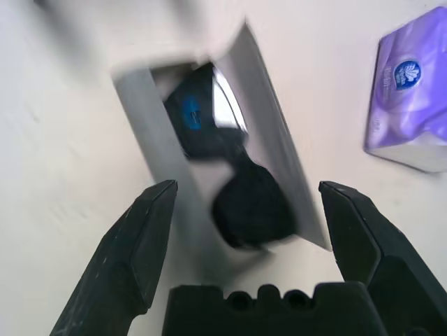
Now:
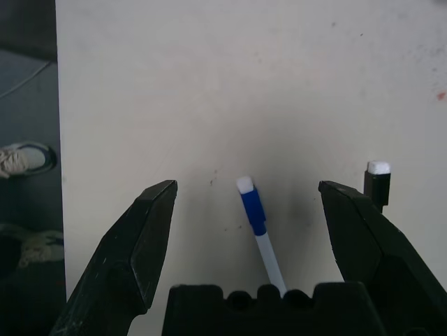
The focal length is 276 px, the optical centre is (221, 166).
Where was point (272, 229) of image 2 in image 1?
out of view
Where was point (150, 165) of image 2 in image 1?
out of view
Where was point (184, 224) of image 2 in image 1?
out of view
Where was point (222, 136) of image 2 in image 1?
out of view
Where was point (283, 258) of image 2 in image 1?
out of view
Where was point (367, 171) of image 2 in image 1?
out of view
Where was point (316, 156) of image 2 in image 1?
out of view
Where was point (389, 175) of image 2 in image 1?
out of view
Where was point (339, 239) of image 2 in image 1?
on the gripper
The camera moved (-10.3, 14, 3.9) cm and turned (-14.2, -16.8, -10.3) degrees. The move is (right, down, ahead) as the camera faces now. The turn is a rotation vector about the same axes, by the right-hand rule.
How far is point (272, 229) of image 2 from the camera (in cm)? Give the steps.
Same point in image 1: out of view, so can't triangulate
Estimated depth ≈ 19.5 cm
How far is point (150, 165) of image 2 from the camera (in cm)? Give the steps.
Same point in image 1: out of view, so can't triangulate
Estimated depth ≈ 17.8 cm
